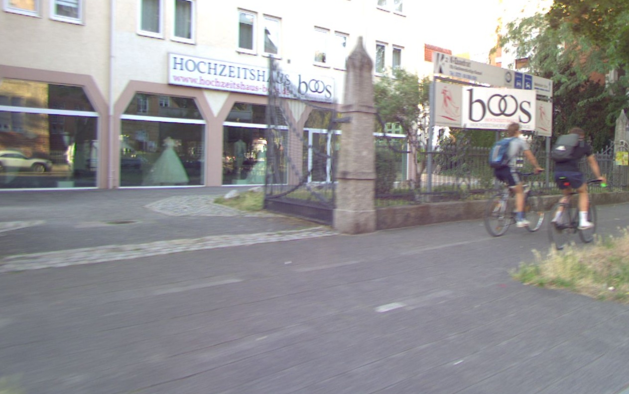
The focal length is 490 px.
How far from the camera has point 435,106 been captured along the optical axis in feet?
36.7

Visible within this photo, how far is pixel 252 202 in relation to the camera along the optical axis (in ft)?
35.6

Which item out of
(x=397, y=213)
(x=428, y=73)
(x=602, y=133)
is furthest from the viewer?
(x=602, y=133)

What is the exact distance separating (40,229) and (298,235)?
3.74m

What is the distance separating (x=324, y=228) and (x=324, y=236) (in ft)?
2.22

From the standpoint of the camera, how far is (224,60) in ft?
59.1

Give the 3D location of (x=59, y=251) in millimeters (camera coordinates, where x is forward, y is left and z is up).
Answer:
(6103, 2940, -589)

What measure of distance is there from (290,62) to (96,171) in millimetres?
8165

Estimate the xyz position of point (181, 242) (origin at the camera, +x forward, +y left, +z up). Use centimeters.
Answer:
(663, 170, -56)

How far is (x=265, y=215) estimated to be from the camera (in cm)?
946

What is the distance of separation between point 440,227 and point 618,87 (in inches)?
803

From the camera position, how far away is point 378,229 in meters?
8.11

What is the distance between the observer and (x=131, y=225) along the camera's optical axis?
8.09 m

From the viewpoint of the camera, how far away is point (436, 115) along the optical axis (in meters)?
11.2

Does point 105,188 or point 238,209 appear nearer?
point 238,209

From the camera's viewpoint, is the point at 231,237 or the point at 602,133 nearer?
the point at 231,237

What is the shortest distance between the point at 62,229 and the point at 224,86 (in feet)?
37.0

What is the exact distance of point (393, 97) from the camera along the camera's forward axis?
1213 cm

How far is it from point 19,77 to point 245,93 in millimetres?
7062

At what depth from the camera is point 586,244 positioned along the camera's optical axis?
720 centimetres

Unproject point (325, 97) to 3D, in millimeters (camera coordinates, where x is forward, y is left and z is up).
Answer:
(8472, -202, 1650)

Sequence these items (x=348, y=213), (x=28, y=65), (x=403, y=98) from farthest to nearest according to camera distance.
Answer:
1. (x=28, y=65)
2. (x=403, y=98)
3. (x=348, y=213)

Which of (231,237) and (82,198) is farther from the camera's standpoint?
(82,198)
